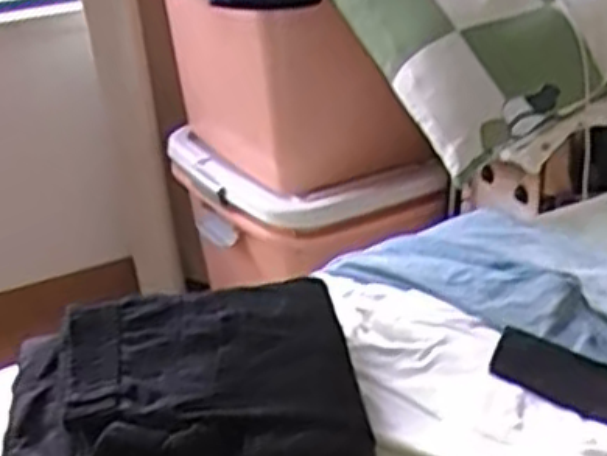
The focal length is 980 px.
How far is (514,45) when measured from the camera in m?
1.295

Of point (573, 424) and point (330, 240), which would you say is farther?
point (330, 240)

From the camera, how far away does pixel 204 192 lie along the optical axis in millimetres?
1789

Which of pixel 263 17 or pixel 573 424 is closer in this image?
pixel 573 424

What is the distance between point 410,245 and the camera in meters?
1.152

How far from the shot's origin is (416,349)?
95.0 centimetres

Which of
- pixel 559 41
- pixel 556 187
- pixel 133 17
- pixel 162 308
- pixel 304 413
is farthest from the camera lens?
pixel 133 17

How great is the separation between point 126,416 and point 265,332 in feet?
0.492

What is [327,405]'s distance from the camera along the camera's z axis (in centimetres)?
79.7

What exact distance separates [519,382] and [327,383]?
0.196 m

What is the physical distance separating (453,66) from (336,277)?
0.346 metres

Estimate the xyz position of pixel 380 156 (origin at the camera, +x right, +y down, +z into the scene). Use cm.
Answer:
(13.1, -12.0, 165.7)

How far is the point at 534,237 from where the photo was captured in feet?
3.767

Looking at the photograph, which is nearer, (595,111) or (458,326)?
(458,326)

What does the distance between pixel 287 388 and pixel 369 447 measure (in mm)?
84

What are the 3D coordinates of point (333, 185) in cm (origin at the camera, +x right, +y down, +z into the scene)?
(5.2, -7.1, 167.9)

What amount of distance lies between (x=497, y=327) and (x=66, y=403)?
406 mm

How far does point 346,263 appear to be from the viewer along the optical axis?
112.5 centimetres

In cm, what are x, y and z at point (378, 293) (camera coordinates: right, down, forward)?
(8.1, 7.0, 104.4)

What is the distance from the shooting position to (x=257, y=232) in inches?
64.98

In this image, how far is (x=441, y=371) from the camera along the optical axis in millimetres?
924

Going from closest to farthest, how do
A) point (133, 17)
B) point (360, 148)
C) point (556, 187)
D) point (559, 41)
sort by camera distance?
point (559, 41) → point (556, 187) → point (360, 148) → point (133, 17)

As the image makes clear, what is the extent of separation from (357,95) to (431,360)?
73.6 cm
